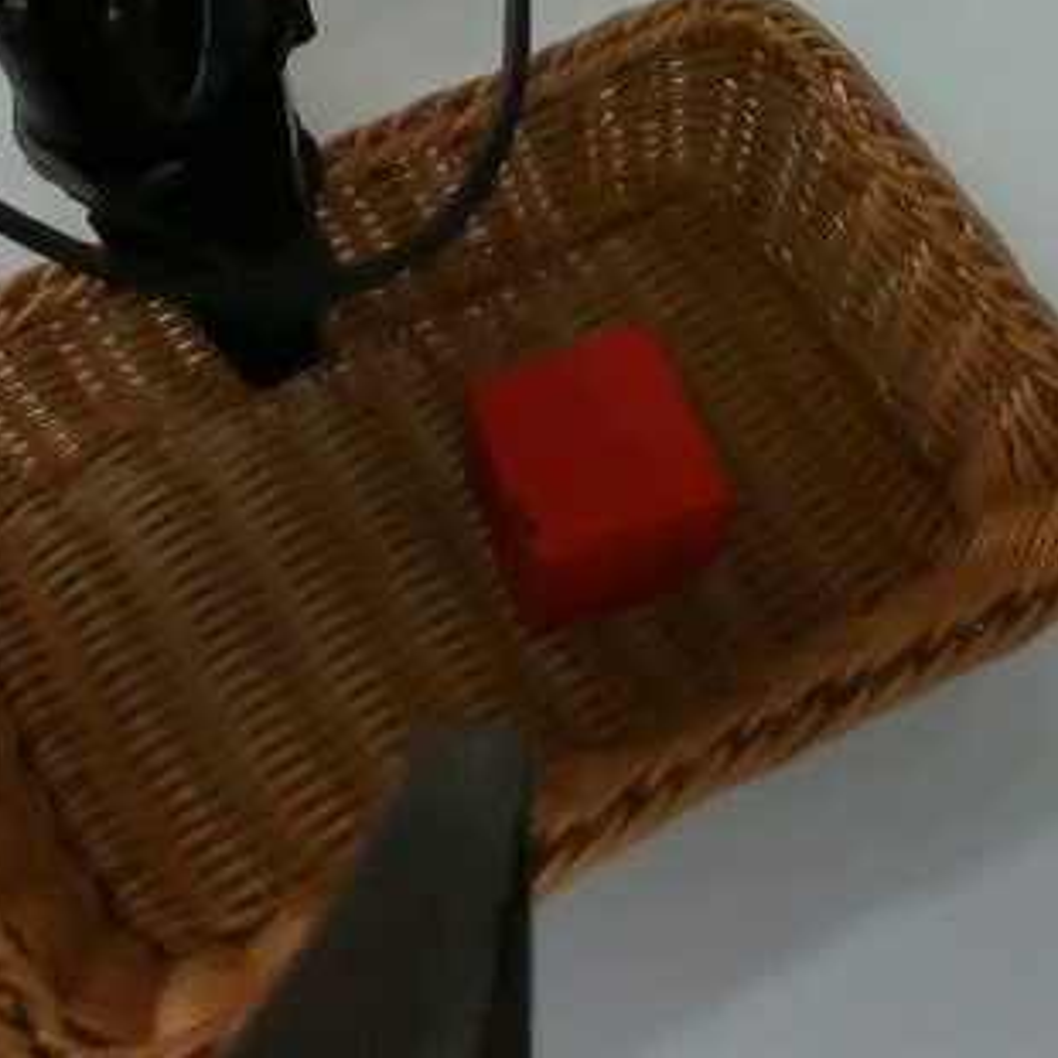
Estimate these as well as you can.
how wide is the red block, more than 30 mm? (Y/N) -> Y.
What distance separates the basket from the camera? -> 511 mm.
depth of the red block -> 479 mm.
